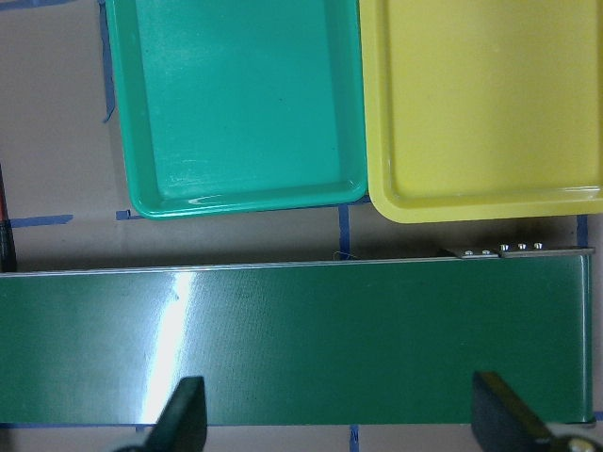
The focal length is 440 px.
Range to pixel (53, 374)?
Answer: approximately 42.8 cm
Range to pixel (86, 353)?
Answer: approximately 42.4 cm
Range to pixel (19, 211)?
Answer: approximately 49.5 cm
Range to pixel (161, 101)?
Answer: approximately 46.3 cm
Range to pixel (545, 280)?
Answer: approximately 37.6 cm
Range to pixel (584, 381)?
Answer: approximately 38.0 cm
